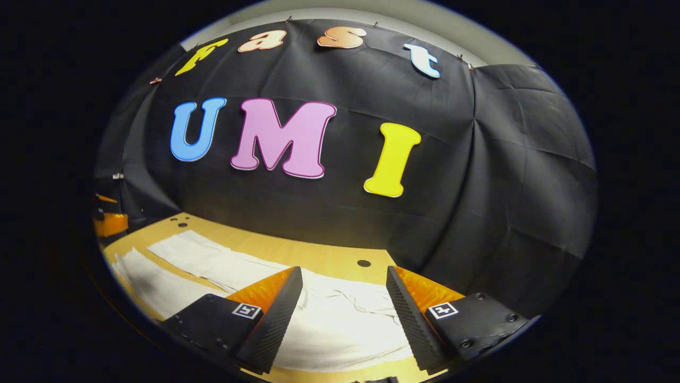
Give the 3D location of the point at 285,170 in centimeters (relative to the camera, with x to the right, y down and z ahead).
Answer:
(-18.9, -9.8, 55.3)

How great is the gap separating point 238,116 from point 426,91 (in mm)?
720

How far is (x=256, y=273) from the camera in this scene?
405mm

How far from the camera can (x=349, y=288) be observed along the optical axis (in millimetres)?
425

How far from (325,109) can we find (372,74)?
0.797 ft

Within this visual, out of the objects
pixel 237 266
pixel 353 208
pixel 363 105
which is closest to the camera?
pixel 237 266

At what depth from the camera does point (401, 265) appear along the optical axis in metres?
0.730

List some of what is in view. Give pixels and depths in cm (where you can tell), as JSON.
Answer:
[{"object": "legs", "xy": [202, 258]}, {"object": "waist", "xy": [345, 324], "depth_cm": 27.1}]

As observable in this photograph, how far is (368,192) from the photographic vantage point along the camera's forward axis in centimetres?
62.5

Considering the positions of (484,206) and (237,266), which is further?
(484,206)

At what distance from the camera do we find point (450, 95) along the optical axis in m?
0.503

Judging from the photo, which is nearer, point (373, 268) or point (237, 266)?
point (237, 266)

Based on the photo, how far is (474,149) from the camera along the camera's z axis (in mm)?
595

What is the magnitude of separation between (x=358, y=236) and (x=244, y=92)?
78.9 centimetres

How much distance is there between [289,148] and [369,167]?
28.8 cm

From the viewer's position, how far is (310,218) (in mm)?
637

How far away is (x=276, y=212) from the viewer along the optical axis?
0.610 meters

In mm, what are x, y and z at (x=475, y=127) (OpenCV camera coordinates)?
(637, -366, 557)
